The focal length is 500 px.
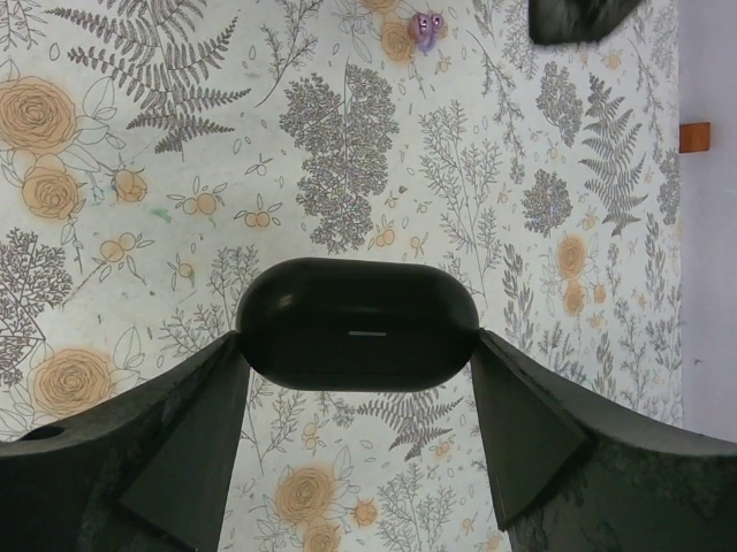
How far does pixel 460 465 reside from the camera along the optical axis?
0.42m

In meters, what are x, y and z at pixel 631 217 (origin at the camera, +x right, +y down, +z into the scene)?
(0.267, -0.059, 0.508)

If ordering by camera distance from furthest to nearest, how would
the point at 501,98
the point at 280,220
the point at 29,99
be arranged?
the point at 501,98 > the point at 280,220 > the point at 29,99

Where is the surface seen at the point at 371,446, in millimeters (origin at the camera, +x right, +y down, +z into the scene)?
(2, 130, 376)

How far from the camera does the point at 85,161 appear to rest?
0.27 meters

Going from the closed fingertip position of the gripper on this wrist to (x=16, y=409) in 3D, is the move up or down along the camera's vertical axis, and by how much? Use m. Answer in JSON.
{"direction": "down", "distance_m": 0.053}

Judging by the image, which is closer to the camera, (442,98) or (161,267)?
(161,267)

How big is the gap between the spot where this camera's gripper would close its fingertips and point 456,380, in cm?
28.1

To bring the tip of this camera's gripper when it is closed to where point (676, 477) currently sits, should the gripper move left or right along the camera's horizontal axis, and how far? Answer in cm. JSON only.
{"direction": "right", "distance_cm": 3.4}

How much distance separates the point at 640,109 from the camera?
1.653 ft

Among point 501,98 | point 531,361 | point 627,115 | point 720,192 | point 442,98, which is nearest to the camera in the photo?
point 531,361

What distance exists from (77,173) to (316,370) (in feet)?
0.71

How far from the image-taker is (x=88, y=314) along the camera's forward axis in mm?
278

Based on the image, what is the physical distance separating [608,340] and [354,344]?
452mm

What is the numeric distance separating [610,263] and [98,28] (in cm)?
46.8

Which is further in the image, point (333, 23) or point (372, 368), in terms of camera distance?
point (333, 23)

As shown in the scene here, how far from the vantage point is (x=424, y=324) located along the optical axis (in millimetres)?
130

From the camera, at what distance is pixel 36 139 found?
0.26 meters

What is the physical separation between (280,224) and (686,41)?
0.50m

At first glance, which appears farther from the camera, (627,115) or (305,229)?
(627,115)

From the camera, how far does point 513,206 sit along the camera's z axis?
1.407ft

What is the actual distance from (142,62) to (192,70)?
2.8cm

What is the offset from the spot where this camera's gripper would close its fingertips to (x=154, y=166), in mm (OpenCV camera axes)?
(-123, -84, 141)

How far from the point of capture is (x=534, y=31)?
0.08 m

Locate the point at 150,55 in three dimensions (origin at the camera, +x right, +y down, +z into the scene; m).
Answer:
(-0.126, -0.127, 0.285)

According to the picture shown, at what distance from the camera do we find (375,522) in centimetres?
38.3

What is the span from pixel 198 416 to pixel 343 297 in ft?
0.15
